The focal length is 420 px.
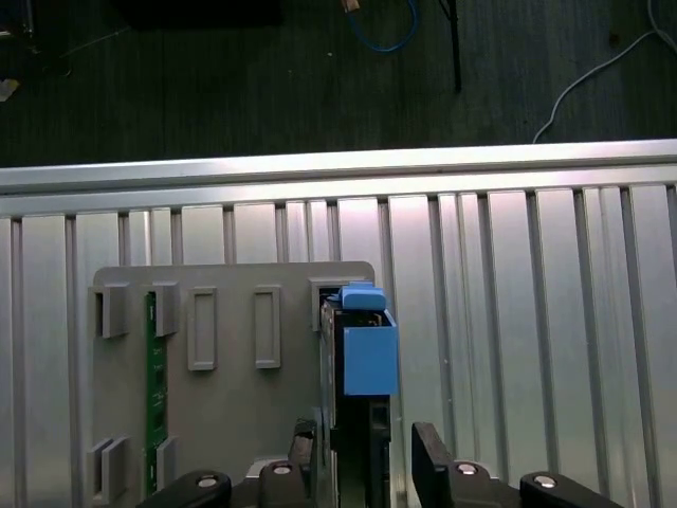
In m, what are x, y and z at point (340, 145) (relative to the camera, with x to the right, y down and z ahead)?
(0.003, -0.317, 1.166)

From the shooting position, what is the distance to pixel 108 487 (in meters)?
0.273

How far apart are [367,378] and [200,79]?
1.200 meters

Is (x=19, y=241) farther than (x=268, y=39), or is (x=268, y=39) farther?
(x=268, y=39)

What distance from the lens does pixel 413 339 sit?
320 millimetres

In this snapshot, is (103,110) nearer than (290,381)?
No

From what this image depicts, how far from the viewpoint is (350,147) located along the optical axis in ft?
3.835

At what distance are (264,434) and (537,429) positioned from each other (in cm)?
20.8

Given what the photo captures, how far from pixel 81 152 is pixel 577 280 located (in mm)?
1233

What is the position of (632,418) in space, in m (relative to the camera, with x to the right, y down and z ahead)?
(0.230, 0.125, 0.325)

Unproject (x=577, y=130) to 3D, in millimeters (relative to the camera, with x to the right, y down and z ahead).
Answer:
(705, -380, 1226)

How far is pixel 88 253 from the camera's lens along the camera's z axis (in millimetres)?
310

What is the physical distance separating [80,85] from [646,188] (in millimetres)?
1319

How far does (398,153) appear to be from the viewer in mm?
327

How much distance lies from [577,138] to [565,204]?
1.081 m

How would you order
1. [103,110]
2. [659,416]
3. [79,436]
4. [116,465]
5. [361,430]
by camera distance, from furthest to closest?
[103,110] → [659,416] → [79,436] → [116,465] → [361,430]

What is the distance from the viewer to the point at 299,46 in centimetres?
117.6

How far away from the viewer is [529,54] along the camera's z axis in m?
1.231

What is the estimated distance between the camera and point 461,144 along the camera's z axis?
3.923 feet

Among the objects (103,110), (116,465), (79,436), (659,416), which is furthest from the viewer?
(103,110)

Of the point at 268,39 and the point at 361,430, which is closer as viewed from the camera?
the point at 361,430

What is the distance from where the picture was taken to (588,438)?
12.69 inches

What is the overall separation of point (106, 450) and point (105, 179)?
0.192 meters
